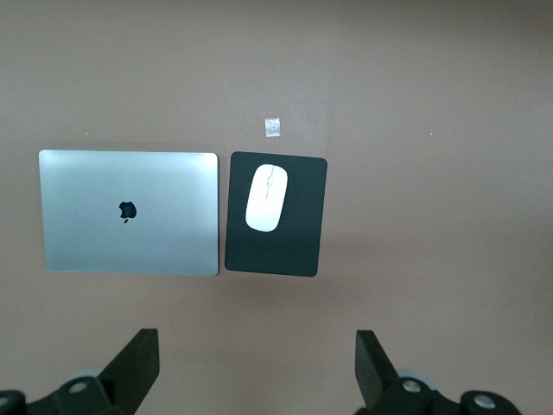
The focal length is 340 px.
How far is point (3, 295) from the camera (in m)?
0.602
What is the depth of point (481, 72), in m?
0.541
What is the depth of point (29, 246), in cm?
58.9
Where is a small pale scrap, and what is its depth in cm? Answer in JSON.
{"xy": [271, 123], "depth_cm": 55.6}
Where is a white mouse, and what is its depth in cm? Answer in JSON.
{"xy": [268, 192], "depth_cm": 57.1}
